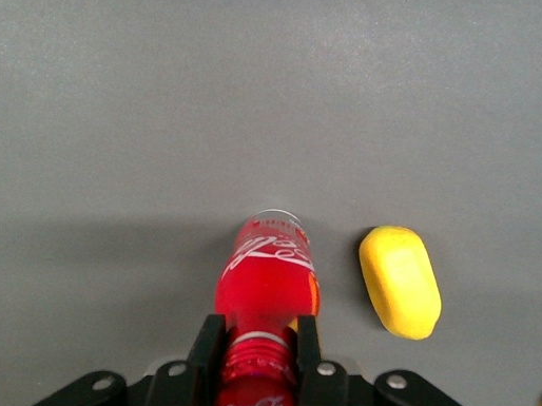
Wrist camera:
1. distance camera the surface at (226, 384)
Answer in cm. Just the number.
12.3
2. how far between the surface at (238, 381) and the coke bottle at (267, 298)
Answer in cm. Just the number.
4.6
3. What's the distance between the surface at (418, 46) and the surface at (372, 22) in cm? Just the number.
3.6
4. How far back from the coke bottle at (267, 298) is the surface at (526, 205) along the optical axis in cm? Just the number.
13.0
